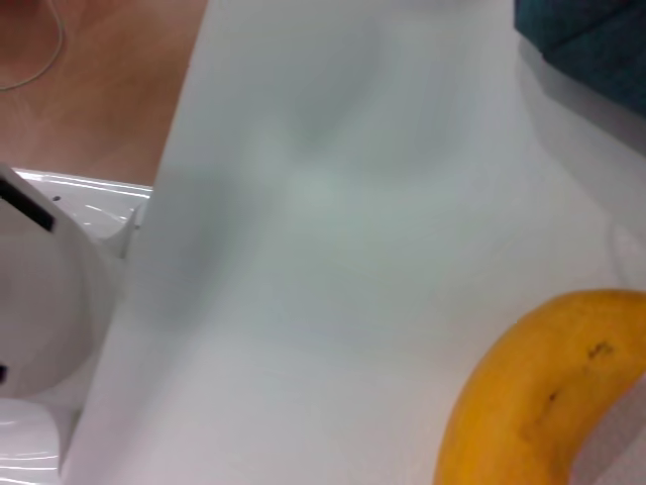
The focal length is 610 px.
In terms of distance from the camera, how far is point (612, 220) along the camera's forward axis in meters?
0.23

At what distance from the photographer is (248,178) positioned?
0.798 ft

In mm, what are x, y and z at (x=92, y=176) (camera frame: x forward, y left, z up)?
(1214, 468, 135)

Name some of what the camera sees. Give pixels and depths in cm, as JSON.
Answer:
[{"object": "brown floor", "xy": [92, 81], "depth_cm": 127.4}]

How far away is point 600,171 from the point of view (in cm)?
23.0

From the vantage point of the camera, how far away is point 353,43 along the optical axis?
9.96 inches

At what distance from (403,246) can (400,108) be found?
0.185 feet

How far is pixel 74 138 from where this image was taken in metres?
1.24

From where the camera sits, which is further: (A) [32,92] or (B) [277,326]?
(A) [32,92]

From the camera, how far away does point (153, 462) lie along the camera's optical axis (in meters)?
0.22

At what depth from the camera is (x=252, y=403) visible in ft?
0.72

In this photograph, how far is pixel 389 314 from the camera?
0.734 feet

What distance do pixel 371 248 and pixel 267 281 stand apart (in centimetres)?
4.1

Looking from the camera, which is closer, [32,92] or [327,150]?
[327,150]

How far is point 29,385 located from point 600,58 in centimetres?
67.6

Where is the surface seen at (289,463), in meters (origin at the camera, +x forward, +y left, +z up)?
(0.214, 0.014, -0.076)

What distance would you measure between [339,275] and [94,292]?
0.59 meters
